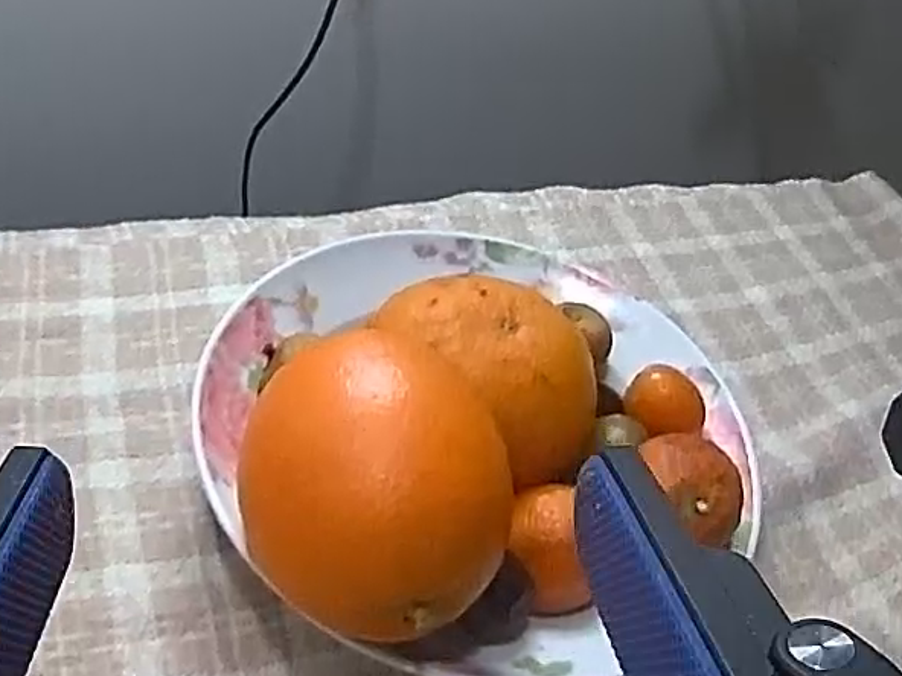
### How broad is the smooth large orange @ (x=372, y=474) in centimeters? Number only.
6.9

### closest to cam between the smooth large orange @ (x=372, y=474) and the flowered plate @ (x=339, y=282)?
smooth large orange

